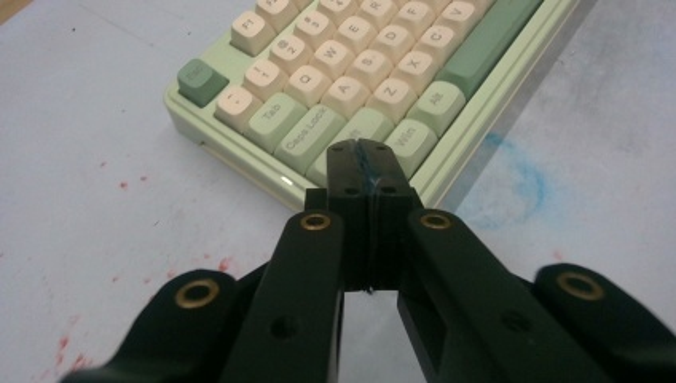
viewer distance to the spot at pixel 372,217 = 9 cm
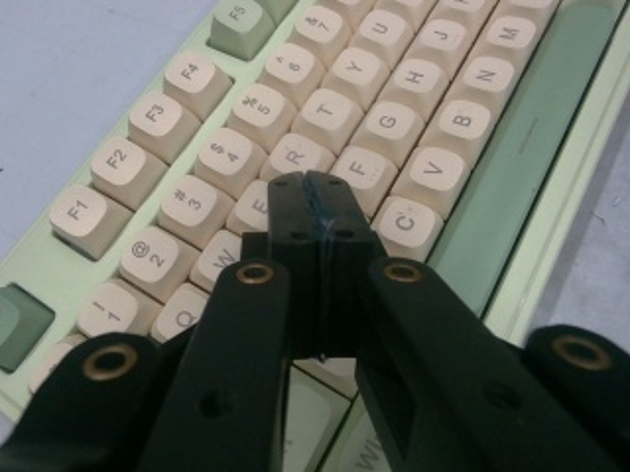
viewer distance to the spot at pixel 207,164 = 12 cm
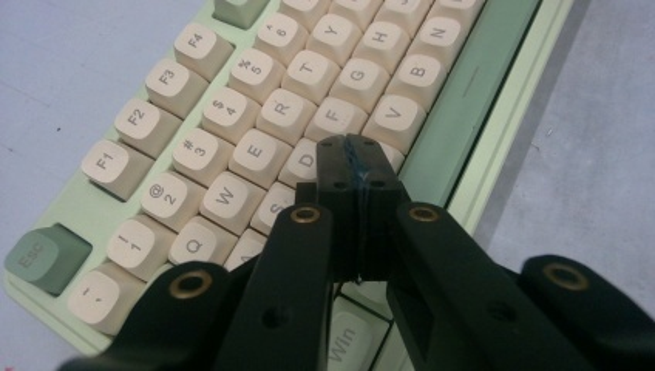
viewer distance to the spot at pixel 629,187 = 12 cm
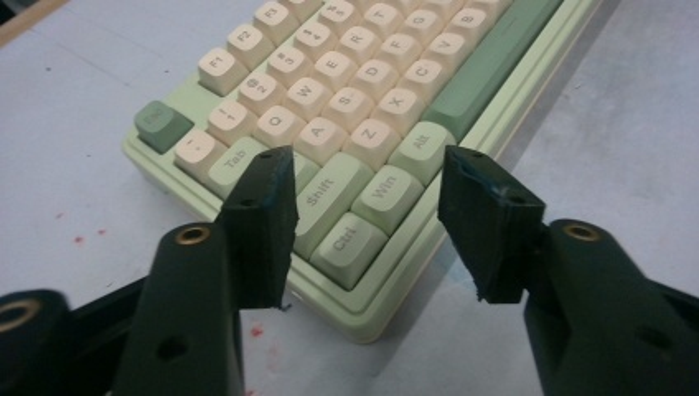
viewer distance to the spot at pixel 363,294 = 12 cm
